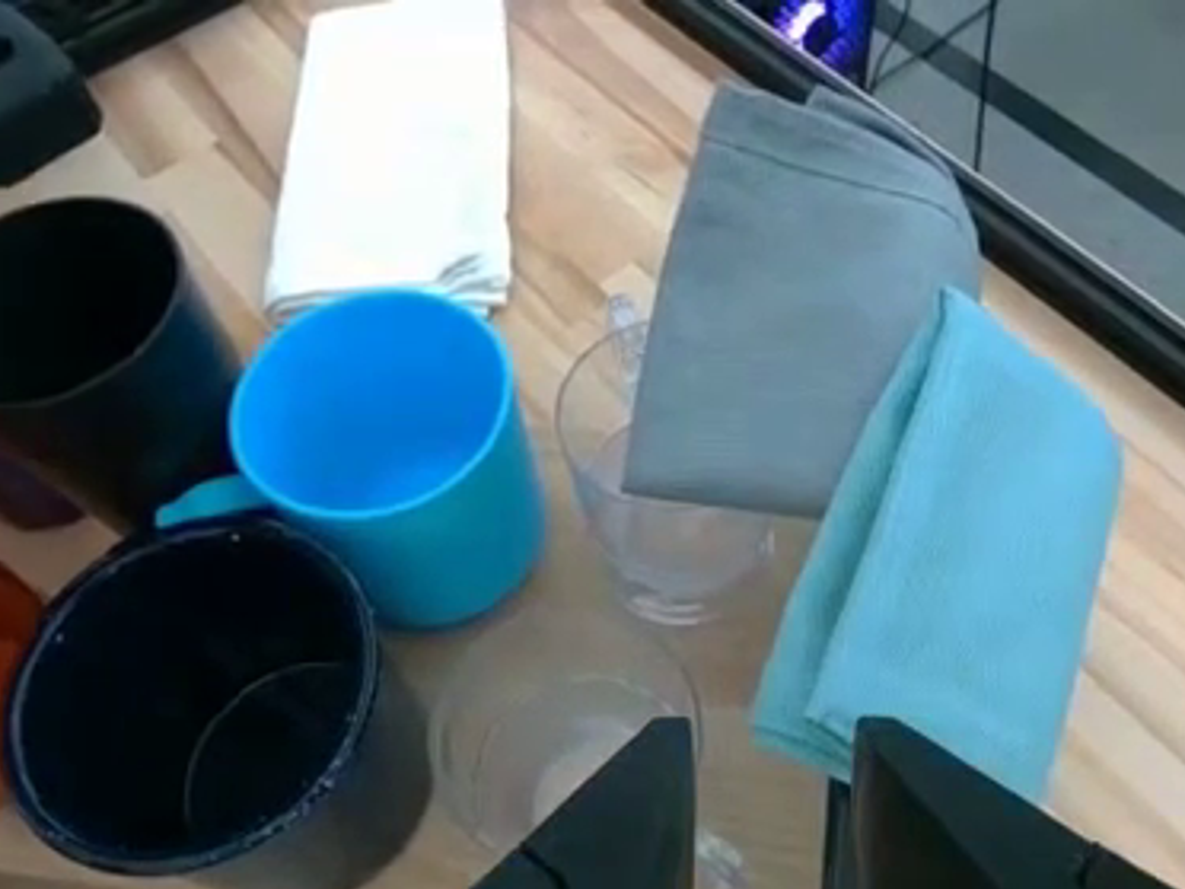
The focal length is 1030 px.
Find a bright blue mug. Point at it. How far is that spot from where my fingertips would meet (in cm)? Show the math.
Where the fingertips would meet: pixel (784, 754), depth ≈ 10.9 cm
Bright blue mug: pixel (387, 447), depth ≈ 37.6 cm
Forward = object depth - fingertip depth = 37.6 - 10.9 = 26.7 cm
Right of the fingertips ≈ -11.9 cm
Down from the fingertips ≈ -6.6 cm
Straight-line distance = sqrt(forward^2 + right^2 + down^2) = sqrt(26.7^2 + (-11.9)^2 + (-6.6)^2) = 30.0 cm
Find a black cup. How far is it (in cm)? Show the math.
Pixel: (43, 320)
Opposite edges: (3, 219), (152, 507)
Span in the image = sqrt((152 - 3)^2 + (507 - 219)^2) = 324 px
Actual span ≈ 9.3 cm
Distance from the camera = focal length * actual span / span in the image = 1030 * 9.3 / 324 = 29.6 cm
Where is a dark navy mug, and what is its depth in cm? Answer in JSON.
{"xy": [202, 708], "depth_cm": 35.6}
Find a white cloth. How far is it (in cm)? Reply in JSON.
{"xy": [409, 144], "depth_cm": 56.3}
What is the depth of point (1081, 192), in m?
1.742
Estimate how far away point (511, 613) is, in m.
0.384
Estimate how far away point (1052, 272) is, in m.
0.481
